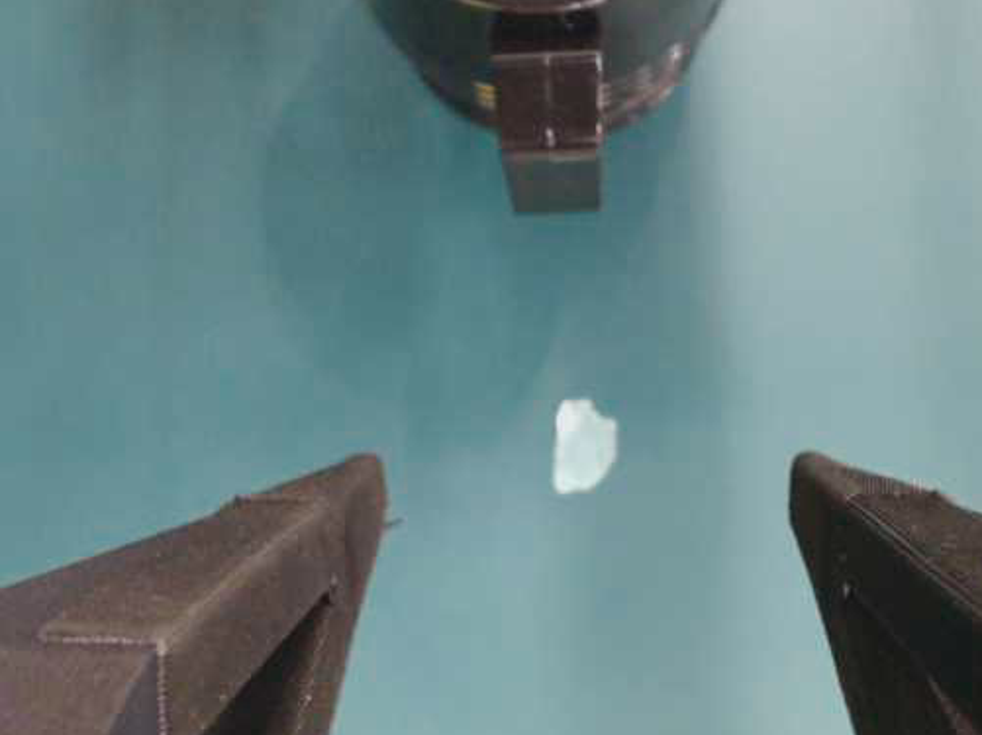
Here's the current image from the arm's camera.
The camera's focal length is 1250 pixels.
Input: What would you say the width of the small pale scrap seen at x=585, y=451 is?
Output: 0.012 meters
